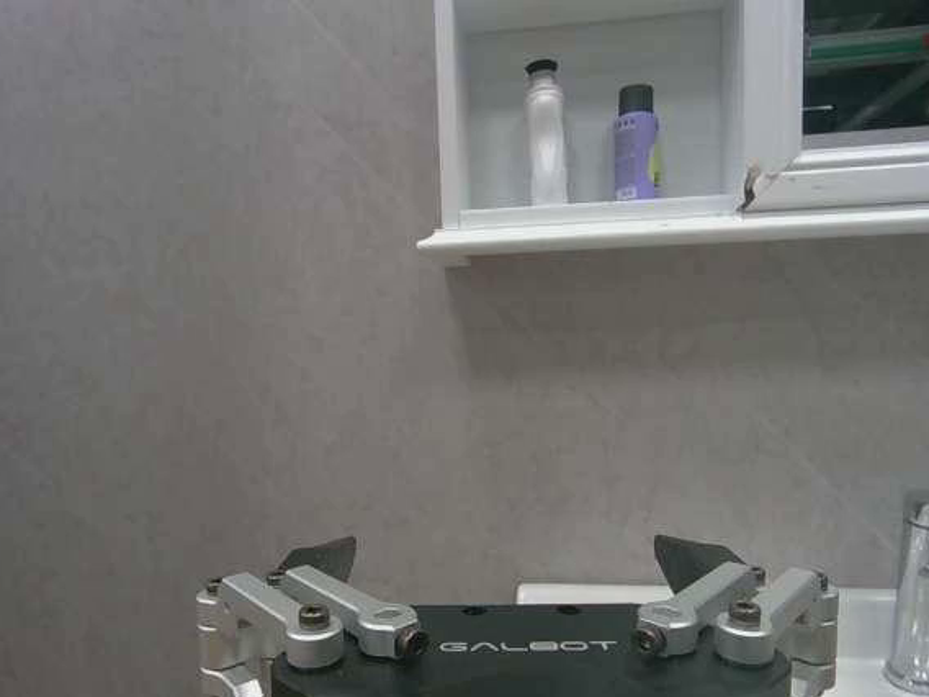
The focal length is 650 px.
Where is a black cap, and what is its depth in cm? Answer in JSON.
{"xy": [637, 97], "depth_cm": 63.4}
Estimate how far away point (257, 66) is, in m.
0.75
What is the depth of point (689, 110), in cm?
67.3
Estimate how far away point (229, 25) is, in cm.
75.2
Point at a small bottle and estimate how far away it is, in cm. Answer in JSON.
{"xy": [545, 98], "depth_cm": 62.9}
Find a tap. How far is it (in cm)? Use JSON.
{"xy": [926, 576], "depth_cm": 60.5}
